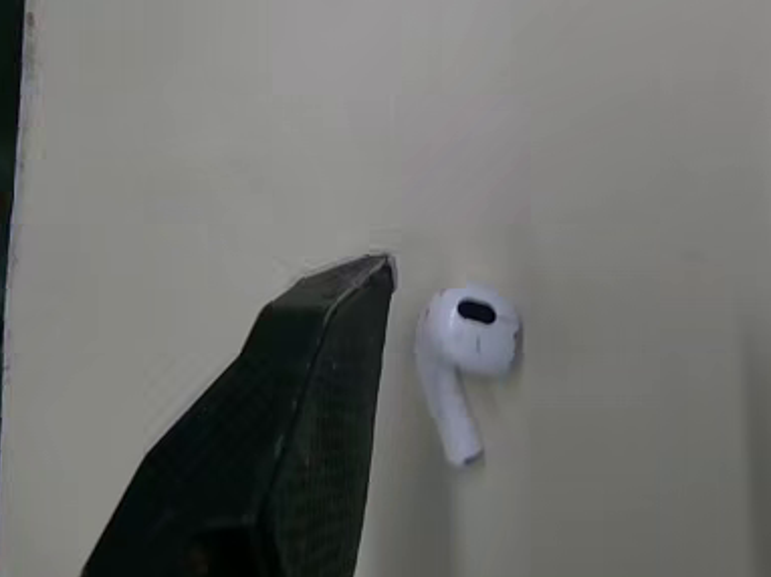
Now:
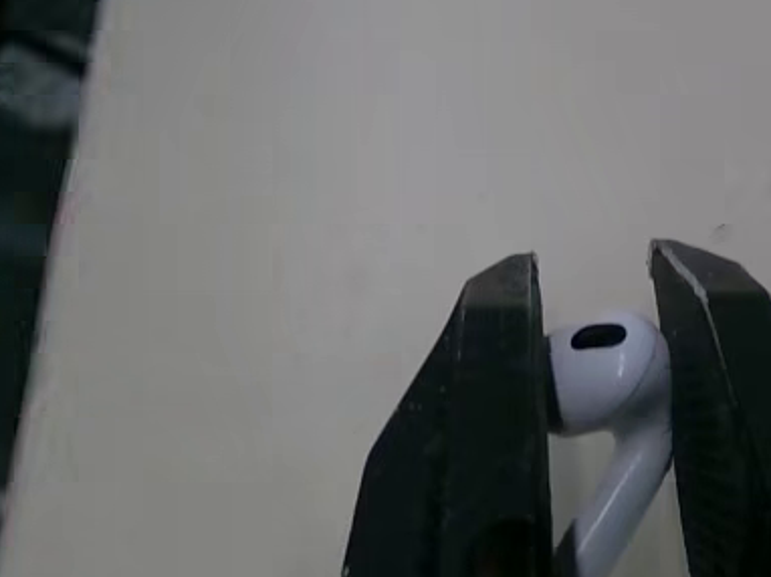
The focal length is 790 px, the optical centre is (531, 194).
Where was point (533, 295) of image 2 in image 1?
on the gripper
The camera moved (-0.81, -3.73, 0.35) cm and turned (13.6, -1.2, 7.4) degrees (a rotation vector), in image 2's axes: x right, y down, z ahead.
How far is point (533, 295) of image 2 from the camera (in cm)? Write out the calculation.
Match in image 1: it moves with the camera, so can't triangulate
Depth by eye ≈ 8.0 cm
